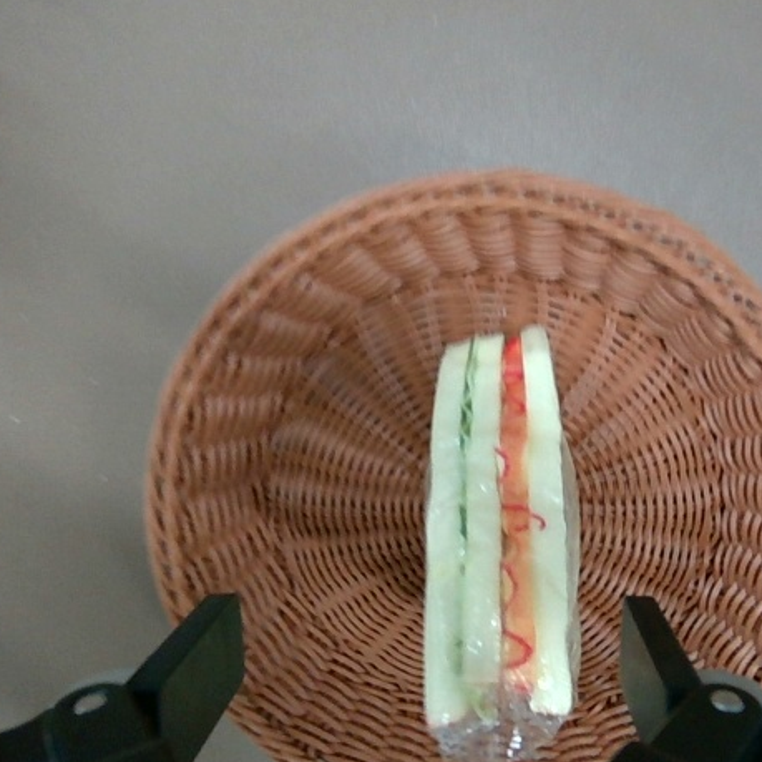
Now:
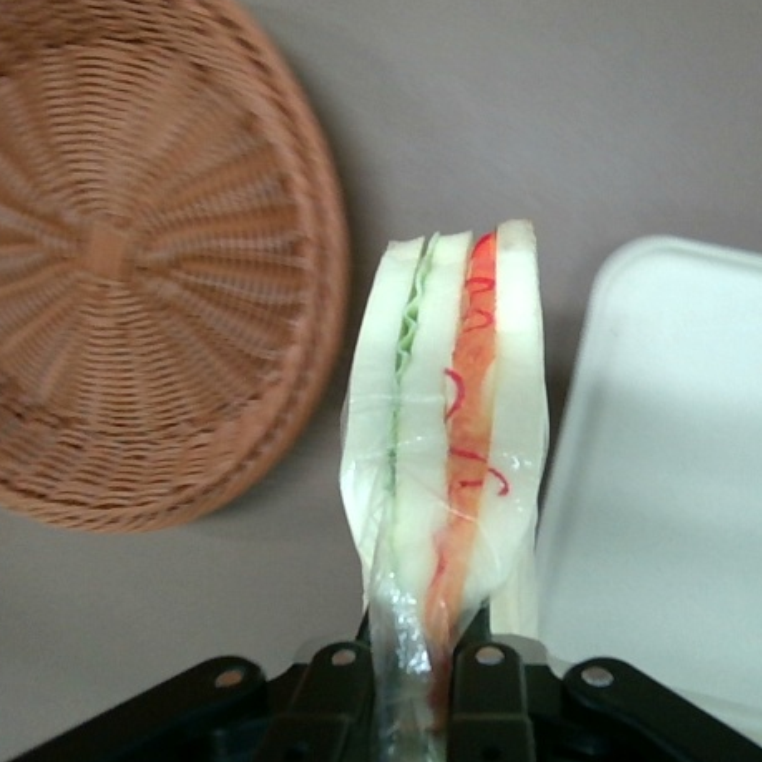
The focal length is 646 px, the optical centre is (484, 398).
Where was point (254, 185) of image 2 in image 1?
[684, 503]
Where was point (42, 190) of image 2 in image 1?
hidden
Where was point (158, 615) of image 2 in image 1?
out of view
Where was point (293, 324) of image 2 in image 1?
hidden
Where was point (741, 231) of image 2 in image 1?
out of view
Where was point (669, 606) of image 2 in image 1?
out of view
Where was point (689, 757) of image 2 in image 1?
on the gripper
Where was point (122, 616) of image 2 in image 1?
out of view
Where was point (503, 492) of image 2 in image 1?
moved
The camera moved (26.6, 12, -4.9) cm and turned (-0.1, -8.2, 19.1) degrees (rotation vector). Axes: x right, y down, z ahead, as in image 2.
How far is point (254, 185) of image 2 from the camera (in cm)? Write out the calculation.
Same point in image 1: (684, 503)
Lens distortion: small
Corrected for the turn = (684, 503) rotated by (0.1, 8.2, -19.1) degrees = (814, 417)
Shift in x = 814 - 254 = 560 px
Pixels from centre = 814 - 484 = 330 px
Depth = (focal length * move right - pixels from centre * move ahead) / shift = (646 * 26.6 - 330 * (-4.9)) / 560 = (17183.6 - (-1617)) / 560 = 18800.6 / 560 = 33.6 cm
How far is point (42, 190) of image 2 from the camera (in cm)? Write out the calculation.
Same point in image 1: hidden, so can't triangulate
Depth by eye: about 35.0 cm
